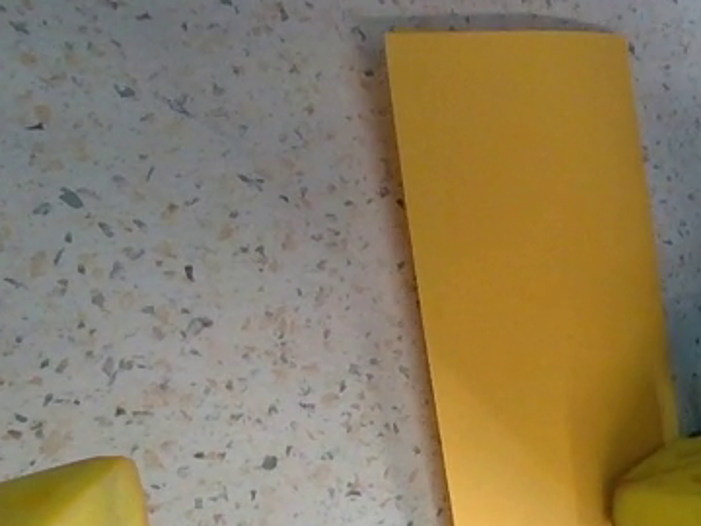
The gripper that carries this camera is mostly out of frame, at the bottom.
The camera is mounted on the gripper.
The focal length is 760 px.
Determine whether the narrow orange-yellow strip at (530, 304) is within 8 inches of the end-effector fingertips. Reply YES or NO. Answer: YES
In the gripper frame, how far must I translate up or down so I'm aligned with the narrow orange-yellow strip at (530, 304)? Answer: down 1.9 inches
